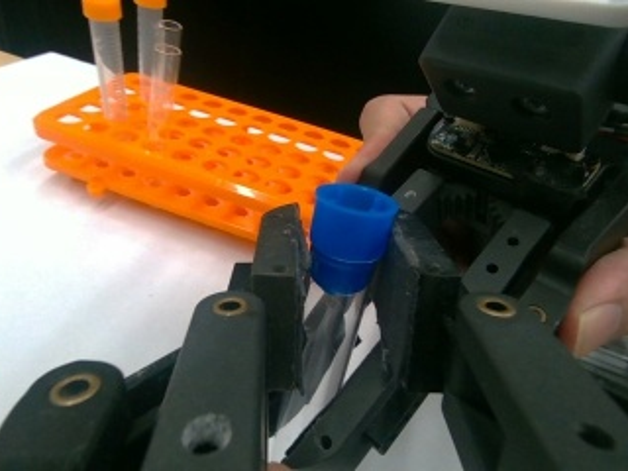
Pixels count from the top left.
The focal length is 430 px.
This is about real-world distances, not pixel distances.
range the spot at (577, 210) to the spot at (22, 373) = 23.4 centimeters
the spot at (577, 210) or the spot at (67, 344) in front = the spot at (577, 210)
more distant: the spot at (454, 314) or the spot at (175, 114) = the spot at (175, 114)
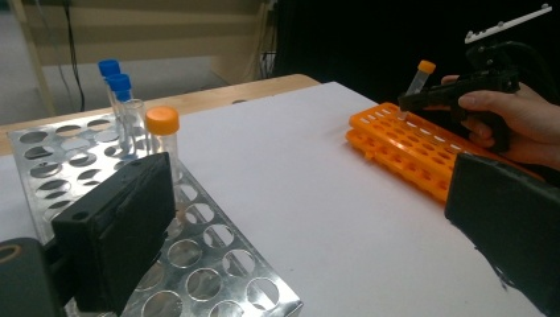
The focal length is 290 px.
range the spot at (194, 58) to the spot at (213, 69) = 24.5 centimeters
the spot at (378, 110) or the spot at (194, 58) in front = the spot at (378, 110)
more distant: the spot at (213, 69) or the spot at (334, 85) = the spot at (213, 69)
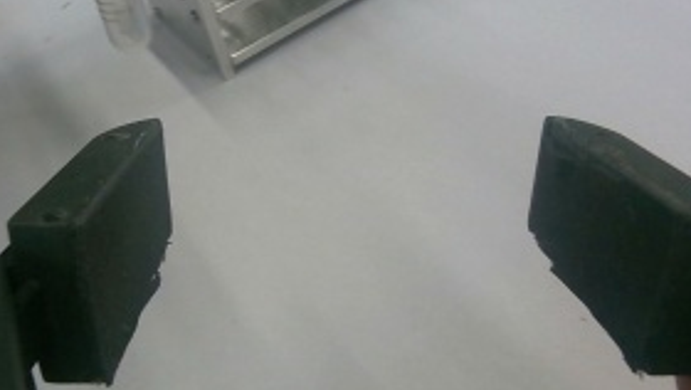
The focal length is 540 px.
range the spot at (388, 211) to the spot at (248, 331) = 7.7 centimeters
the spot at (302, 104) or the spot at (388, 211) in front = the spot at (388, 211)
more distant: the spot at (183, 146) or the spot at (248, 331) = the spot at (183, 146)
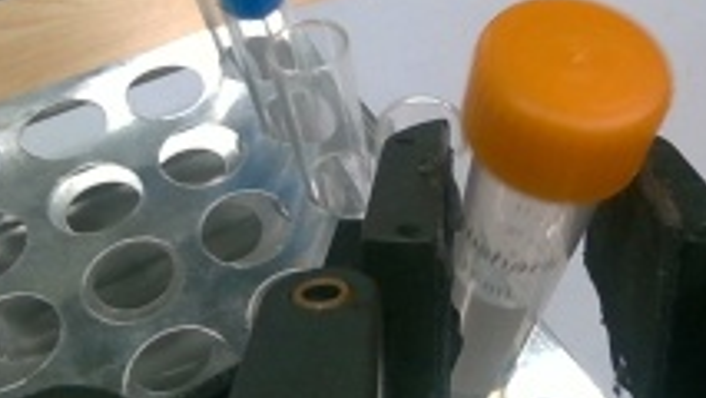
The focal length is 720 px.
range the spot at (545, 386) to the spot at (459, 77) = 17.7 centimeters
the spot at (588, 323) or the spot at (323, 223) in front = the spot at (323, 223)
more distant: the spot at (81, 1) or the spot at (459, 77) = the spot at (81, 1)
